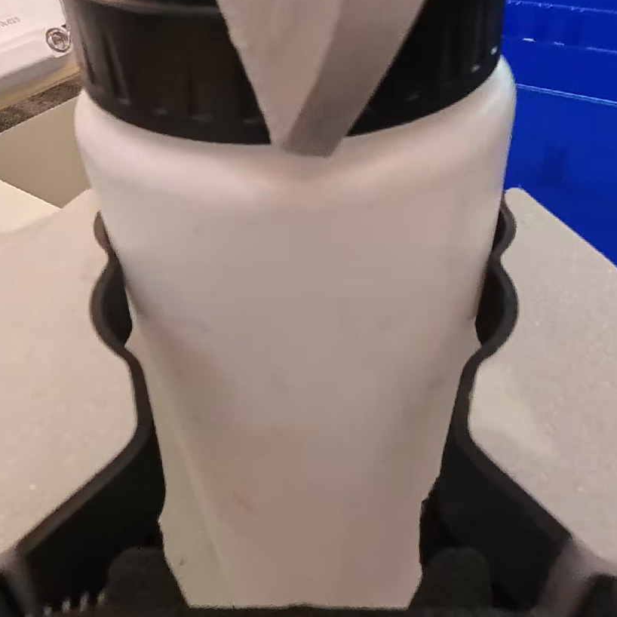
Measured in 3D, the distance from pixel (32, 581) to the bottle @ (299, 321) is four centimetres.
From where the picture was taken, the bottle @ (299, 321) is about nine centimetres away.
The image puts pixel (559, 317) at a depth of nine centimetres.
Pixel (559, 317) and pixel (420, 354) sit about two centimetres from each other.
When pixel (420, 354) and pixel (21, 214) are compared by distance to the camera, the closer is pixel (420, 354).
Measured from the camera, pixel (558, 339) is nine centimetres away.
